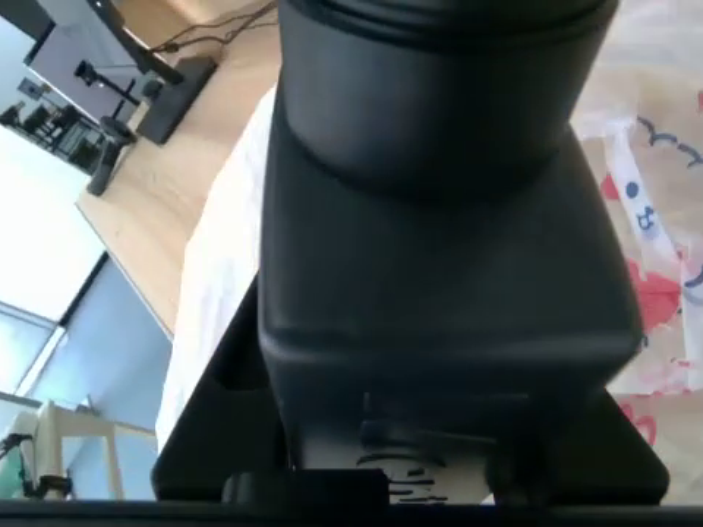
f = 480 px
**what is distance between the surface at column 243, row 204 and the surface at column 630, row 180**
0.160 m

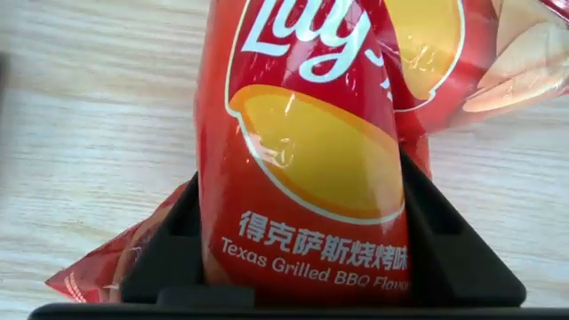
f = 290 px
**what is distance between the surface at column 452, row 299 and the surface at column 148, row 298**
0.068 m

